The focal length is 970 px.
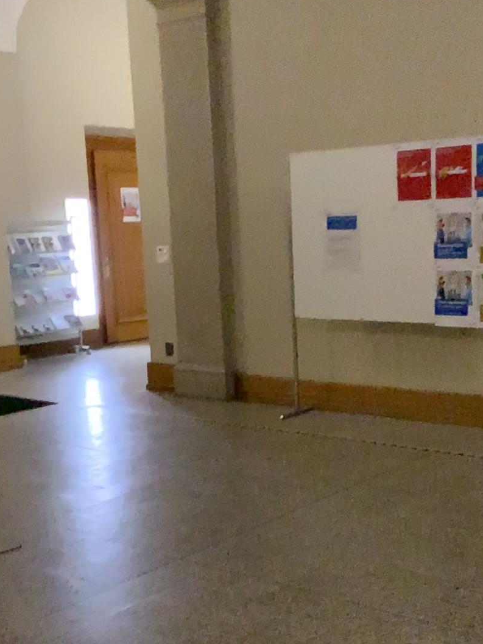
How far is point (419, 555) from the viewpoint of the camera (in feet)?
13.3

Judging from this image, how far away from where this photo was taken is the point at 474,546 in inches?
162

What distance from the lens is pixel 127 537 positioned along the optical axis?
4.51m

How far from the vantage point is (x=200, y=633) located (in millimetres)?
3429

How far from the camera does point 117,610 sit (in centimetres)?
367

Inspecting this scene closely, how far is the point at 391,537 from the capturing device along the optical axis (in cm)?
431
